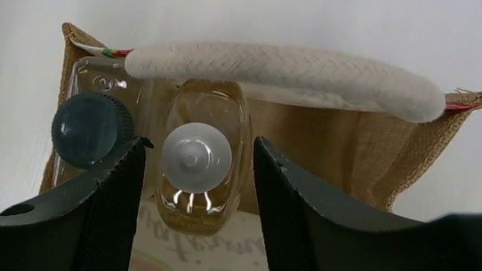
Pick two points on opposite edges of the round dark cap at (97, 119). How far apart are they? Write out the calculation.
True span ≈ 3.6 cm
Edges: (55, 149), (122, 103)
Apparent span = √((122 − 55)² + (149 − 103)²) = 81 px
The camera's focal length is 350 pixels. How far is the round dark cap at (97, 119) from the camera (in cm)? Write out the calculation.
Distance from the camera = focal length × true span / apparent span = 350 × 3.6 / 81 = 15.6 cm
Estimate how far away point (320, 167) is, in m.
0.308
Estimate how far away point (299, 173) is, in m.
0.103
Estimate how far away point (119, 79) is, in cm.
17.1
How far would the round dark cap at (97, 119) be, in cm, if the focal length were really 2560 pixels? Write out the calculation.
Distance from the camera = focal length × true span / apparent span = 2560 × 3.6 / 81 = 113.8 cm
